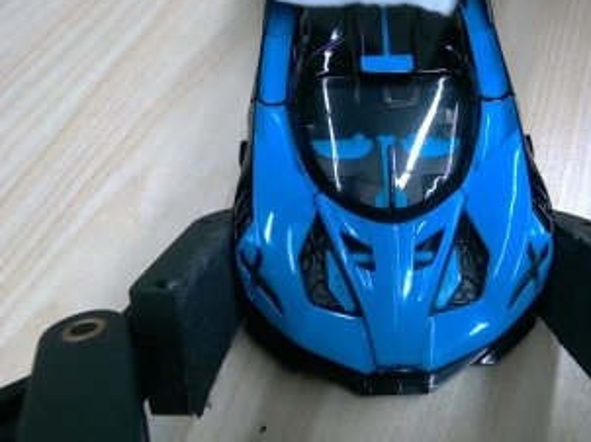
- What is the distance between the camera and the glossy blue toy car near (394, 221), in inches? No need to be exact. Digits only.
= 3
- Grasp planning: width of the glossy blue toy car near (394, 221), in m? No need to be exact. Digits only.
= 0.06
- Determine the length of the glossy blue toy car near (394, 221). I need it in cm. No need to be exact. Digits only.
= 9
